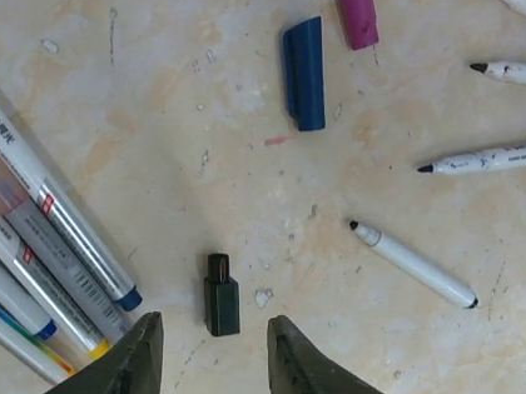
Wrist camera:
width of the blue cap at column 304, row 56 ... 1.4 cm
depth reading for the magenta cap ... 18.6 cm
